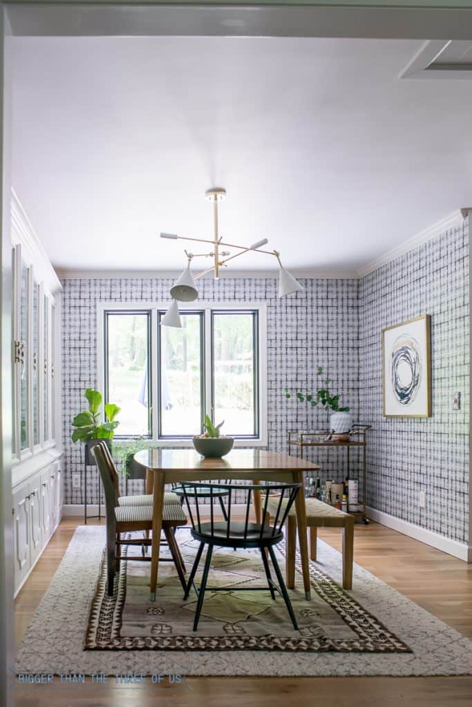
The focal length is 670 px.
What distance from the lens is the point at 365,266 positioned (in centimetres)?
698

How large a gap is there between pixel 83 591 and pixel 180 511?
0.78 metres

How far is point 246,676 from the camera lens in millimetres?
2820

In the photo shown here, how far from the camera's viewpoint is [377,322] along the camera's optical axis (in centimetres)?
677

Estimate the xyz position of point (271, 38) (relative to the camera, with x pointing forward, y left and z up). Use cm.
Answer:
(252, -13, 118)

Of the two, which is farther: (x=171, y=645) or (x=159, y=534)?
(x=159, y=534)

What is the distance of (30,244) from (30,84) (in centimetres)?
200

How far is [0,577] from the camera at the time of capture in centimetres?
170

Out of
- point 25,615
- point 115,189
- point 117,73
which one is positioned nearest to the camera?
point 117,73

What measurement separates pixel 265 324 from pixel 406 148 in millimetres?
3711

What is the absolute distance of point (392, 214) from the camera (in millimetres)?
5043

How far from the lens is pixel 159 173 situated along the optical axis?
4.05 m

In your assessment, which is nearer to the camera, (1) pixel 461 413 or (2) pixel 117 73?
(2) pixel 117 73

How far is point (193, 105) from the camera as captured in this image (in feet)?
10.3

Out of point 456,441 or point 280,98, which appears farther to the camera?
point 456,441

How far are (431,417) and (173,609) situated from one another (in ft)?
8.97

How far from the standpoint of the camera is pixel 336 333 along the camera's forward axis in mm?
7309

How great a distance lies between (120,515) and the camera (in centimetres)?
399

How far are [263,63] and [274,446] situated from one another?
5.00 meters

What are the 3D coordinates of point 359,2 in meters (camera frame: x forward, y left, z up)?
(1.78, -0.33, 0.93)

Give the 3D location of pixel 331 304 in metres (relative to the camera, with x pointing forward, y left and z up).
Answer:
(7.31, -1.03, 0.53)

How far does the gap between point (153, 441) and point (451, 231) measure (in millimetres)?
3695

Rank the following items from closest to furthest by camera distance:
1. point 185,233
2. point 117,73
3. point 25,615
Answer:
point 117,73 < point 25,615 < point 185,233
